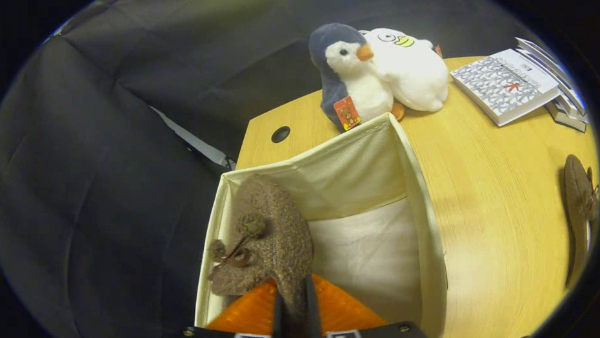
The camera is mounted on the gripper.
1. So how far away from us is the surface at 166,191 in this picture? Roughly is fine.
From the lens, the surface at 166,191 is about 655 mm away.
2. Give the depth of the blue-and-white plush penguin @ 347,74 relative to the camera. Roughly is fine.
The blue-and-white plush penguin @ 347,74 is at a depth of 291 mm.
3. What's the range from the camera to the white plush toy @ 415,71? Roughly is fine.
The estimated depth of the white plush toy @ 415,71 from the camera is 274 mm.
